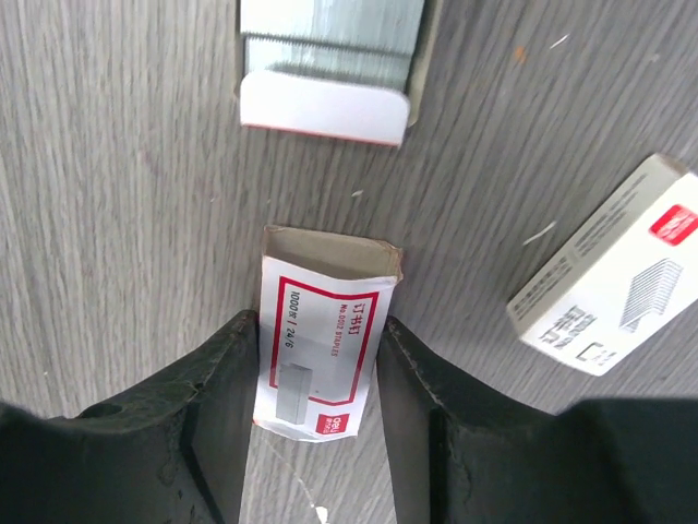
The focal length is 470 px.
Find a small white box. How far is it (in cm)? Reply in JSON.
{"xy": [670, 235], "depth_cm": 10.8}
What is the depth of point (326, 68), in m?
0.097
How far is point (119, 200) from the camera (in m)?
0.131
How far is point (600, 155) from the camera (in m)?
0.116
